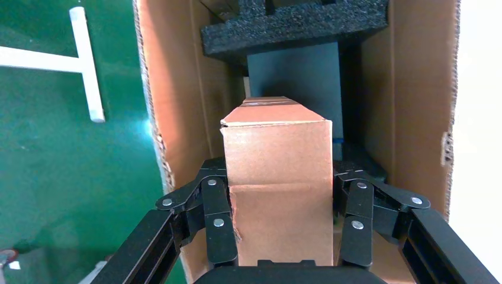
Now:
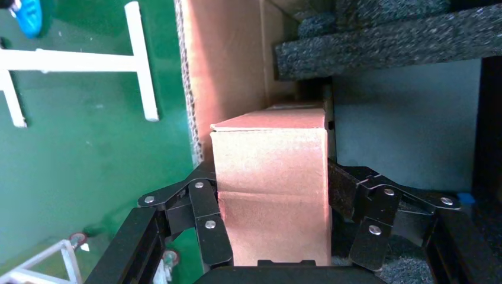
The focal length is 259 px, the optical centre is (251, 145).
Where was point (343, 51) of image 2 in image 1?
[244, 33]
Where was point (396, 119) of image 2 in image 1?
[292, 90]
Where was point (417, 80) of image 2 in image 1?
[302, 62]
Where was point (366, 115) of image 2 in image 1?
[272, 88]
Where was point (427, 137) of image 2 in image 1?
[312, 103]
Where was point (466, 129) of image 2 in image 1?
[334, 96]
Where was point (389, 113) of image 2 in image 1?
[287, 86]
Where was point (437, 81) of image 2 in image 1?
[313, 63]
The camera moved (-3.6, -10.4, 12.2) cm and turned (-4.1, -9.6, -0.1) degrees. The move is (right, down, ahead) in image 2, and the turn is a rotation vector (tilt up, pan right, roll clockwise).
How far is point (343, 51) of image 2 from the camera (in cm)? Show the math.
In image 1: (244, 33)
Lens distortion: small
Without the rotation = (244, 33) rotated by (4.1, 9.6, 0.1) degrees = (288, 9)
Shift in x = 288 - 343 = -55 px
Pixels from centre = 288 - 251 = 37 px
Depth = (focal length * move right - pixels from centre * move ahead) / shift = (259 * (-3.6) - 37 * 12.2) / (-55) = (-932.4 - 451.4) / (-55) = -1383.8 / (-55) = 25.2 cm
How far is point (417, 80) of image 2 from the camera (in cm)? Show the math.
In image 1: (302, 62)
Lens distortion: small
Without the rotation = (302, 62) rotated by (4.1, 9.6, 0.1) degrees = (351, 36)
Shift in x = 351 - 417 = -66 px
Pixels from centre = 351 - 251 = 100 px
Depth = (focal length * move right - pixels from centre * move ahead) / shift = (259 * (-3.6) - 100 * 12.2) / (-66) = (-932.4 - 1220) / (-66) = -2152.4 / (-66) = 32.6 cm
